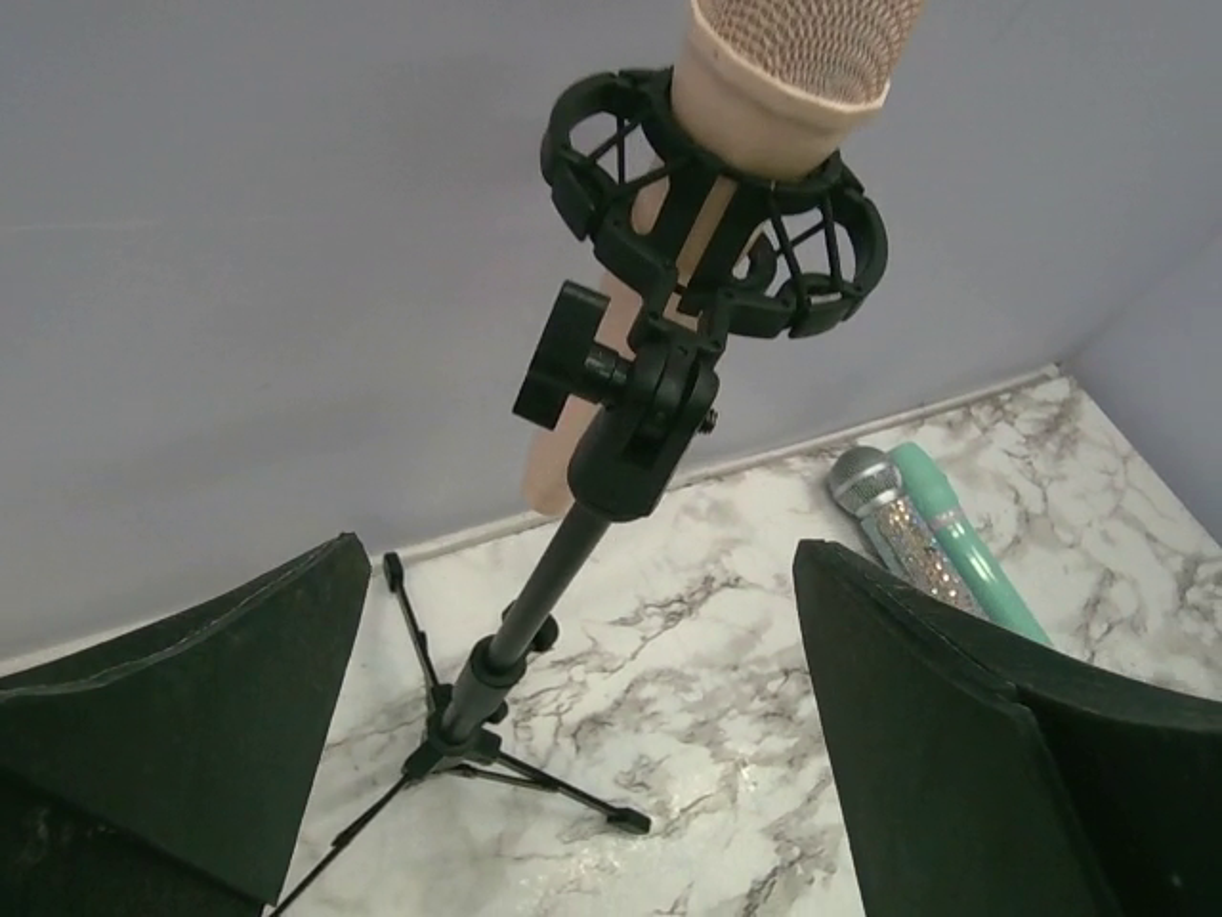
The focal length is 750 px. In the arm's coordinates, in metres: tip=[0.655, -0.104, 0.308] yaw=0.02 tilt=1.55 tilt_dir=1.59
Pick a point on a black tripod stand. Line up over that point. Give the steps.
Black tripod stand: pixel (655, 396)
Going straight down, the gripper lands at: (418, 848)
Offset right in the picture ≈ 0.003 m
Offset up in the picture ≈ 0.016 m
Picture right, in the arm's axes = (cos(yaw), sin(yaw)) = (cos(0.02), sin(0.02)) = (1.000, 0.020)
Picture up, in the arm's axes = (-sin(yaw), cos(yaw)) = (-0.020, 1.000)
Move = offset right * picture right + offset up * picture up = 0.003 * (1.000, 0.020) + 0.016 * (-0.020, 1.000) = (0.003, 0.016) m
Goal = tip + move = (0.655, -0.104) + (0.003, 0.016) = (0.658, -0.088) m
Distance to move = sqrt(0.003^2 + 0.016^2) = 0.016 m
Lined up before moving (within 0.02 m)? 0.016 < 0.02, so yes
